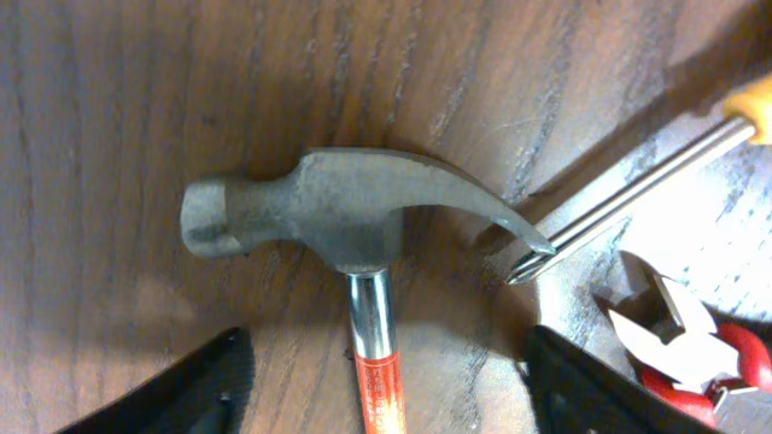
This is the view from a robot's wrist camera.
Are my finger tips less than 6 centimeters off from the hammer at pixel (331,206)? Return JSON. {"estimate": true}
